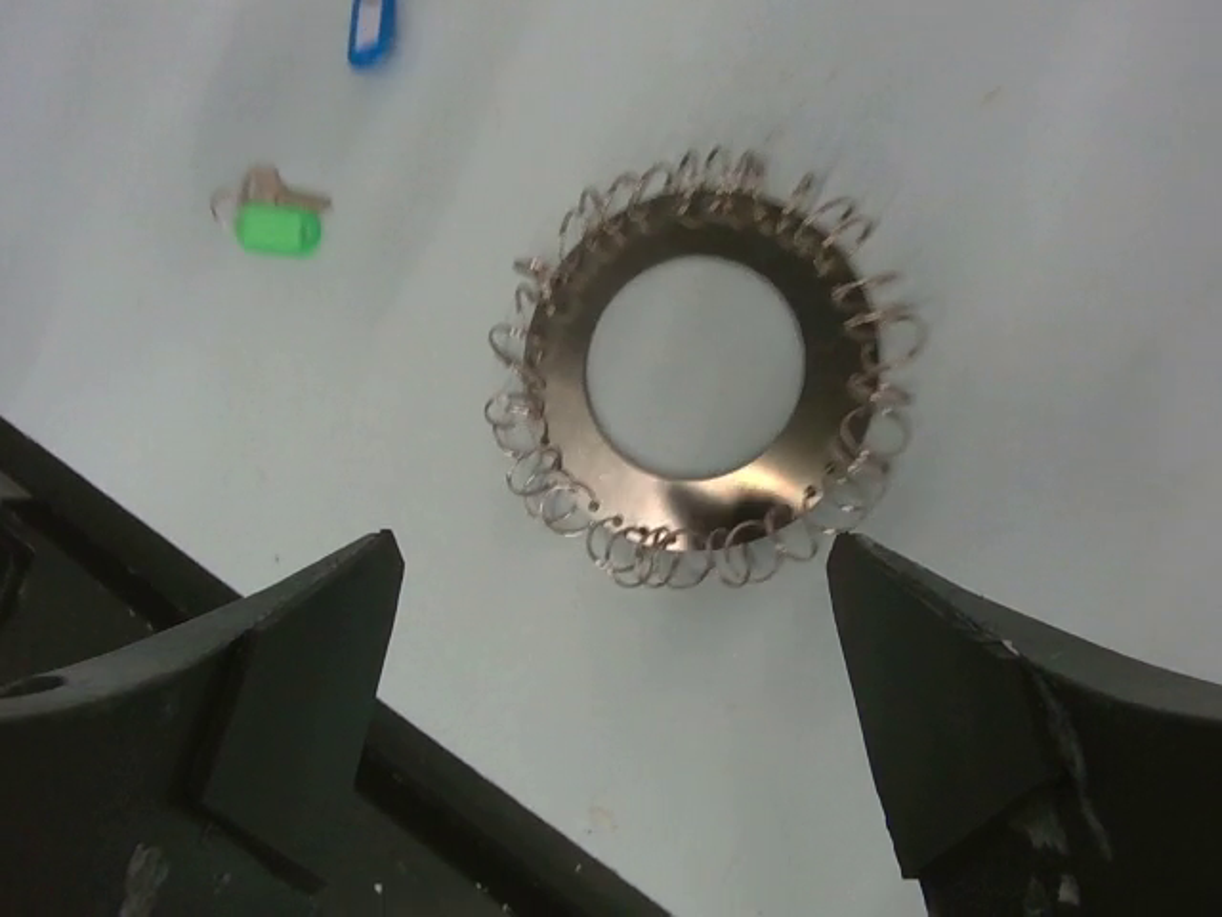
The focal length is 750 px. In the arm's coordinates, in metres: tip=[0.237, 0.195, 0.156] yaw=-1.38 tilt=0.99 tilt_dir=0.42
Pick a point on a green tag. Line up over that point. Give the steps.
Green tag: pixel (264, 228)
Going straight down, the gripper lands at: (737, 528)
Error right in the image: about -0.217 m
Error up in the image: about 0.139 m
Image right, in the arm's axes = (cos(yaw), sin(yaw)) = (cos(-1.38), sin(-1.38)) = (0.190, -0.982)
Image up, in the arm's axes = (-sin(yaw), cos(yaw)) = (0.982, 0.190)
Move = error right * image right + error up * image up = -0.217 * (0.190, -0.982) + 0.139 * (0.982, 0.190) = (0.095, 0.240) m
Goal = tip + move = (0.237, 0.195) + (0.095, 0.240) = (0.332, 0.435) m
Length of the move = sqrt(0.095^2 + 0.240^2) = 0.258 m
Lined up before the move (within 0.02 m)? 0.258 >= 0.02, so no
